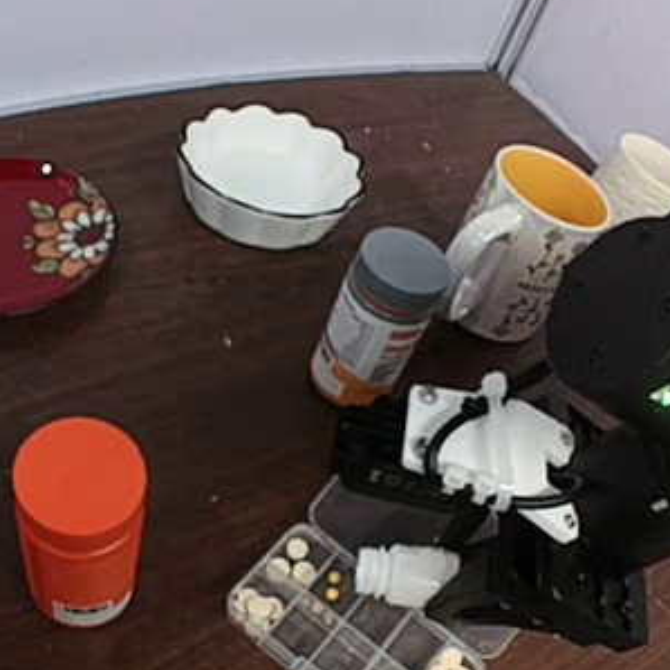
Give me the width of the small bottle at x=399, y=272, please. In mm, please. Leave out the unit. -> 51
Depth of the small bottle at x=399, y=272 from the viewer? In mm, please. Leave out the unit. -> 390
